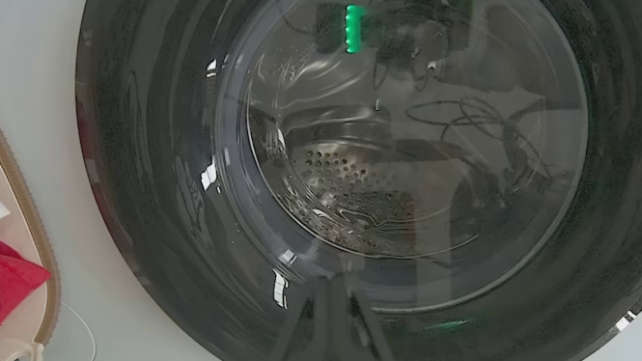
Which is nearest the camera out of the point at (184, 105) and the point at (89, 224)?
=> the point at (184, 105)
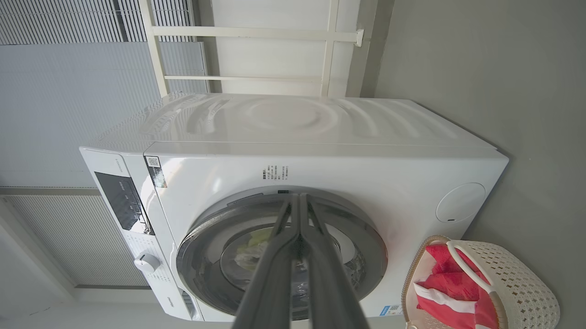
Which is nearest the camera out of the point at (63, 91) and the point at (78, 14)?
=> the point at (78, 14)
